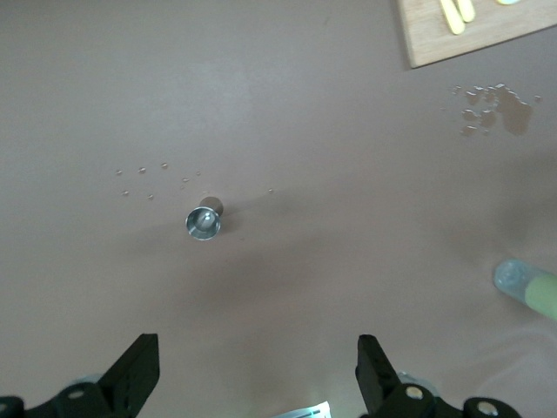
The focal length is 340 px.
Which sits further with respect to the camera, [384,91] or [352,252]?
[352,252]

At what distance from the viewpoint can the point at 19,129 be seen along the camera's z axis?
52.5 cm

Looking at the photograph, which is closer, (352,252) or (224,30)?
(224,30)

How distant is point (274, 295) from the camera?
0.631 m

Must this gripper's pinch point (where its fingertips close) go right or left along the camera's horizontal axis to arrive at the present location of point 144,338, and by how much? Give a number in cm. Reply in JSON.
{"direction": "left", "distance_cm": 5.1}

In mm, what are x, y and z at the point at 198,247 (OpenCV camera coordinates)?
(-147, 62, 597)

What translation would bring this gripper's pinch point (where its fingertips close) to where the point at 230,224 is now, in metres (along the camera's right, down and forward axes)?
(-0.081, -0.042, 0.431)

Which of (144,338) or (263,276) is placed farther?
(263,276)

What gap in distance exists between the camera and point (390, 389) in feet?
0.369

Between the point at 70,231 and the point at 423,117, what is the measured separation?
2.109 feet

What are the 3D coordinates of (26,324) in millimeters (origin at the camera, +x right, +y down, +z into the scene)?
(-448, 196, 586)

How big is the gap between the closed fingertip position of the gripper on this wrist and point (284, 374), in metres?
0.564

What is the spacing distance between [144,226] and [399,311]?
1.668 feet

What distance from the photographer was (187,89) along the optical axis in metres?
0.543

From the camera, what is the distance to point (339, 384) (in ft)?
2.249

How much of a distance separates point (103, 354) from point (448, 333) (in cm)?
67.9

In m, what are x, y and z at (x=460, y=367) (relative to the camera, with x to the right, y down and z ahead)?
(0.383, 0.330, 0.714)

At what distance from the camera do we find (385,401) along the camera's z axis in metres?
0.102

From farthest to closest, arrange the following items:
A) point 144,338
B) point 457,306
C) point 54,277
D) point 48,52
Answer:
point 457,306, point 54,277, point 48,52, point 144,338

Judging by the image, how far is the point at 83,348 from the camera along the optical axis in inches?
23.88

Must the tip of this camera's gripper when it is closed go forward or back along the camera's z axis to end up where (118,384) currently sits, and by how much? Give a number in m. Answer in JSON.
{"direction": "back", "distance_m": 0.049}

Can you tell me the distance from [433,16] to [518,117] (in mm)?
250

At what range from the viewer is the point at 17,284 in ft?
1.873

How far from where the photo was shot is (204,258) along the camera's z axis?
60.1 centimetres

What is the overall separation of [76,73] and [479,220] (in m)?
0.753

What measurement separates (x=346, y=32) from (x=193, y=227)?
1.353ft

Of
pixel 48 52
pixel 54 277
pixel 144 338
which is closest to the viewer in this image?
pixel 144 338
